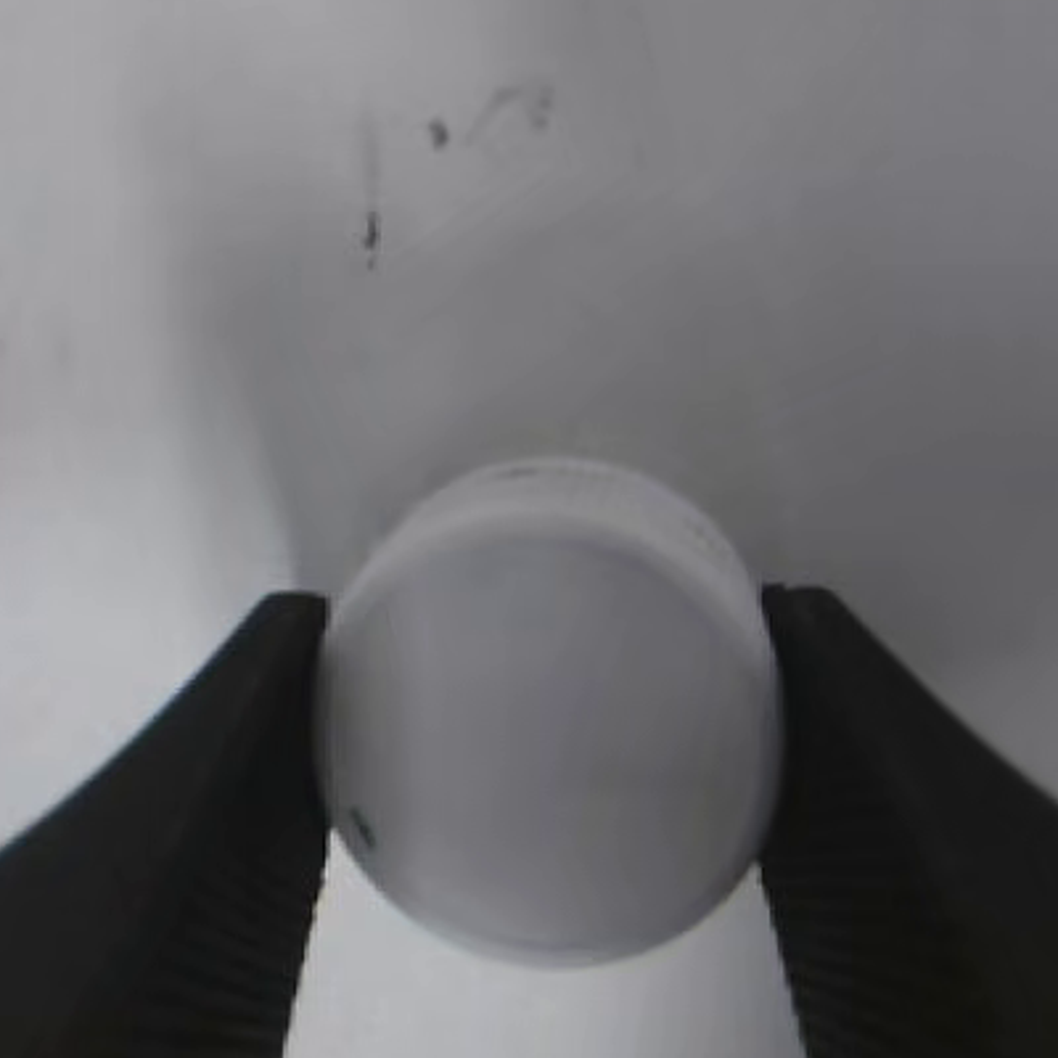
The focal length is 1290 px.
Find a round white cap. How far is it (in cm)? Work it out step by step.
Location: (548, 710)
Endpoints: (548, 458), (548, 966)
Apparent span = 966 - 458 = 508 px
Real span: about 4.2 cm
Distance = focal length * real span / apparent span = 1290 * 4.2 / 508 = 10.7 cm
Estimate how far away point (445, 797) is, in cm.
10.7
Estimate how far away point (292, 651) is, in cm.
10.4
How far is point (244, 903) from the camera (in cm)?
8.8
